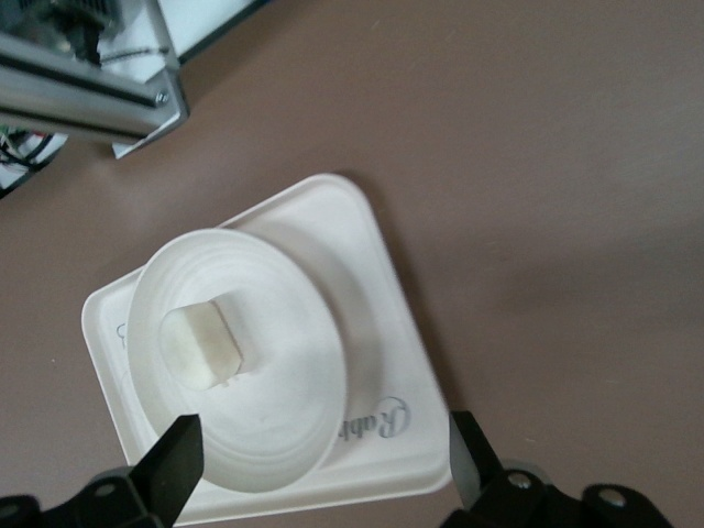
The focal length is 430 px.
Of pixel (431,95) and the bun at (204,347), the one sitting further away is the bun at (204,347).
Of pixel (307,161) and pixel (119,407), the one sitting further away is pixel (119,407).
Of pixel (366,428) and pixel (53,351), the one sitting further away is pixel (53,351).
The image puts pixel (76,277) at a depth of 395 mm.
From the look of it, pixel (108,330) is 386 mm from the camera.
